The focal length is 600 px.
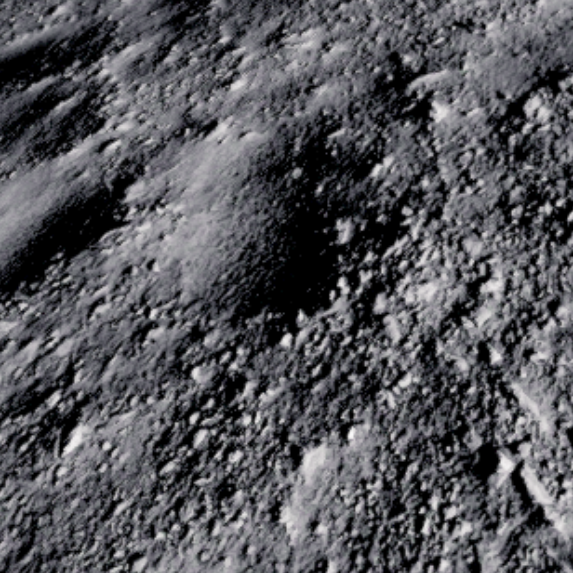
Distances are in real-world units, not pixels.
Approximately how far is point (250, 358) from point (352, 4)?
2253 mm

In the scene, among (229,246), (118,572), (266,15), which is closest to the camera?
(118,572)

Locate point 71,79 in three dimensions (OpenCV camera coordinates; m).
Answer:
(-1.22, -1.17, 3.53)

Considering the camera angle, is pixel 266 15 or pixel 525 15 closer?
pixel 525 15

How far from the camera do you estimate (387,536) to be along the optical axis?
1.32 metres

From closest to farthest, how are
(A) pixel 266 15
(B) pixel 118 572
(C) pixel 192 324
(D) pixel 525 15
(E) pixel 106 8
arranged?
(B) pixel 118 572
(C) pixel 192 324
(D) pixel 525 15
(A) pixel 266 15
(E) pixel 106 8

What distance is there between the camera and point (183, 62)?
3.28 metres

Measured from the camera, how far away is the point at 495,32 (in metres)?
2.66

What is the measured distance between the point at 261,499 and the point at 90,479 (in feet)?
1.67

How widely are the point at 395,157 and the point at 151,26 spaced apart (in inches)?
86.9

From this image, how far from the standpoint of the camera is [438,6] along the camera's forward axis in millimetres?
2952

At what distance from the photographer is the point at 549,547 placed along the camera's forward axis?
1212mm

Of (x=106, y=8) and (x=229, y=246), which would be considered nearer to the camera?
(x=229, y=246)

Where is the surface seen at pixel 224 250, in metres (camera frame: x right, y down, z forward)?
(-0.22, -0.12, 2.14)

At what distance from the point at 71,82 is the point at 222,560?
2963 millimetres

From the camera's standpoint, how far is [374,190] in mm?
2148

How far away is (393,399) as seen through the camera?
1.56m

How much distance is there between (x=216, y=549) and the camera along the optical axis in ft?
4.60

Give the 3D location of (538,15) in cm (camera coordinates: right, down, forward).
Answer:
(111, -118, 266)

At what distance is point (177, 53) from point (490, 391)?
8.79 feet

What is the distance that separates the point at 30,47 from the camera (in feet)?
13.3

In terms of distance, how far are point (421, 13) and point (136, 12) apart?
1960 millimetres

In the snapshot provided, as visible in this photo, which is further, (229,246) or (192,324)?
(229,246)
